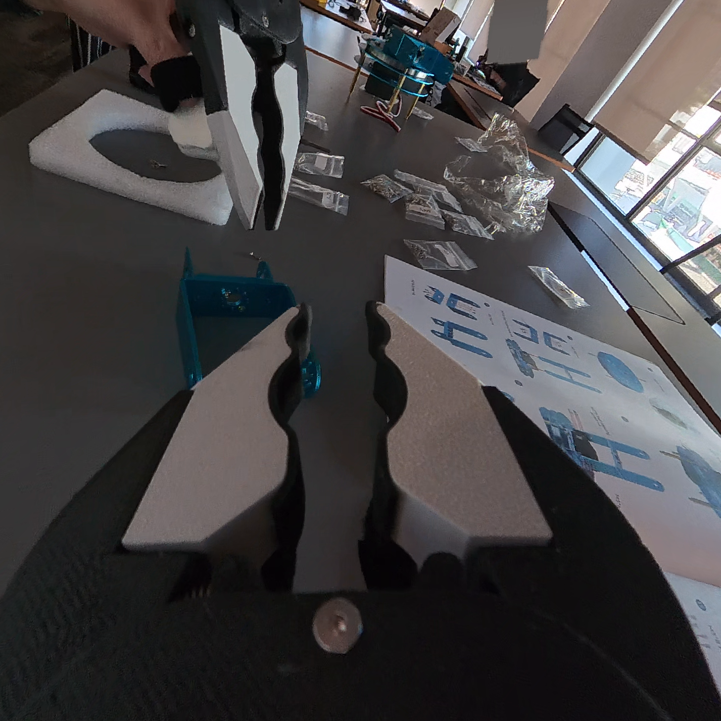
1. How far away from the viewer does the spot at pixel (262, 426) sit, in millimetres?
Around 84 millimetres
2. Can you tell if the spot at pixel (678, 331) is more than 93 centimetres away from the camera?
Nope
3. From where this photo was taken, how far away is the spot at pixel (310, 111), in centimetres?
Around 48.5 centimetres
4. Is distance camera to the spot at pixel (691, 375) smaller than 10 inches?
Nope
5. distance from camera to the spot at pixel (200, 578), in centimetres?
Around 6.4 centimetres
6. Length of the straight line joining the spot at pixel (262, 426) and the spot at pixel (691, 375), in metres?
Around 0.485 metres
